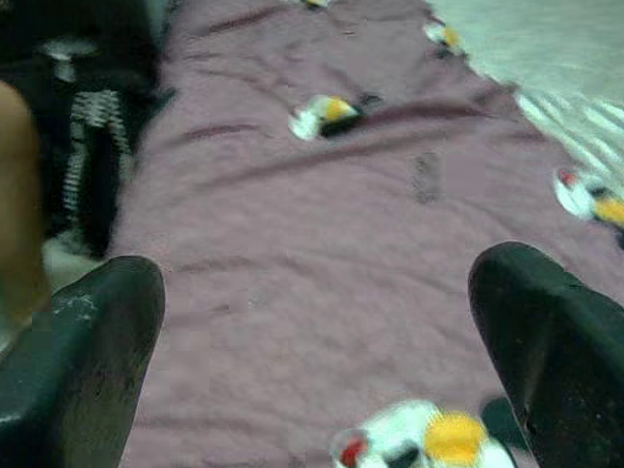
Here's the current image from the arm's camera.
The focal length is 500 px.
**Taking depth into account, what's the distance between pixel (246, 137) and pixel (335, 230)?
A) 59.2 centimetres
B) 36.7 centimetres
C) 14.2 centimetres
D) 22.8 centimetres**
D)

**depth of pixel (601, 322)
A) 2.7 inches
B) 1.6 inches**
A)

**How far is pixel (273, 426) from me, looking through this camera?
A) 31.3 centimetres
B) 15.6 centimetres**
A)

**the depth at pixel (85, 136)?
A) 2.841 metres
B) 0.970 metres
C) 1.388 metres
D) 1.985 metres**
B)

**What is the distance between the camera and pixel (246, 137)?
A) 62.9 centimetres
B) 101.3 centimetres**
A)

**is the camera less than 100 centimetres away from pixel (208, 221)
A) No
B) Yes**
B)

